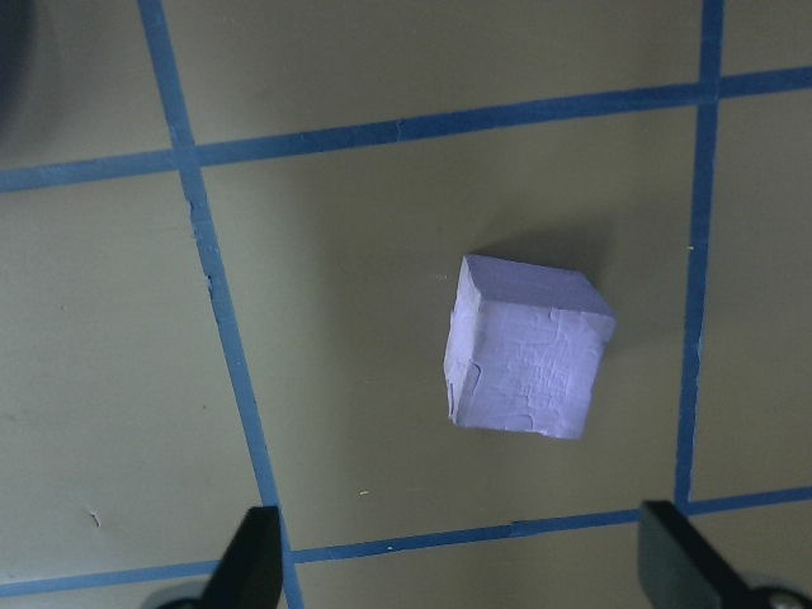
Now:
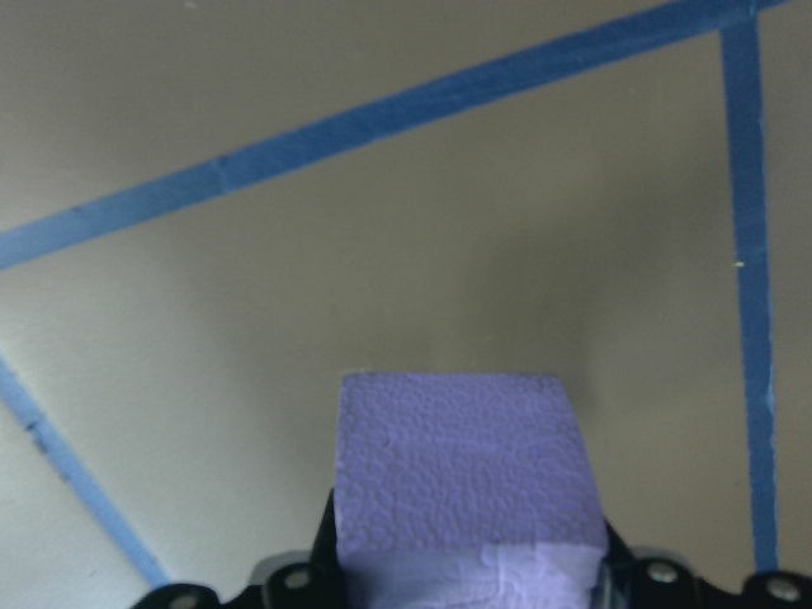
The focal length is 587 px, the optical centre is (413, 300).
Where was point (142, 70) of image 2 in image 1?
[368, 58]
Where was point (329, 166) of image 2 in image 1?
[459, 137]
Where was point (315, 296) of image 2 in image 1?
[428, 219]
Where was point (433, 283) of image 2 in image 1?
[503, 225]
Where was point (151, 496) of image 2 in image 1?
[272, 349]
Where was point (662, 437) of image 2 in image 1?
[627, 365]
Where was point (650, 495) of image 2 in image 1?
[612, 410]
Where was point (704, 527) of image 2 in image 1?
[645, 444]
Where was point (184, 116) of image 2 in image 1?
[384, 89]
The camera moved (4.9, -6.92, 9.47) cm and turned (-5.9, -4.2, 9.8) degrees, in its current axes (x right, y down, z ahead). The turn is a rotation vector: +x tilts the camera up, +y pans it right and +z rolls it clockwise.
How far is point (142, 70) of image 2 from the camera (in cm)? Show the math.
Same point in image 1: (368, 58)
Lens distortion: small
Without the rotation = (368, 58) rotated by (5.9, 4.2, -9.8) degrees = (362, -6)
Parallax in x = 362 - 142 = 220 px
Pixels from centre = 362 - 413 = -51 px
Depth = (focal length · move right - pixels from centre · move ahead) / parallax = (587 · 4.9 - (-51) · 9.47) / 220 = (2876.3 - (-482.97)) / 220 = 3359.27 / 220 = 15.3 cm
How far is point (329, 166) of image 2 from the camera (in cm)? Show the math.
Same point in image 1: (459, 137)
Lens distortion: small
Without the rotation = (459, 137) rotated by (5.9, 4.2, -9.8) degrees = (470, 59)
Parallax in x = 470 - 329 = 141 px
Pixels from centre = 470 - 413 = 57 px
Depth = (focal length · move right - pixels from centre · move ahead) / parallax = (587 · 4.9 - 57 · 9.47) / 141 = (2876.3 - 539.79) / 141 = 2336.51 / 141 = 16.6 cm
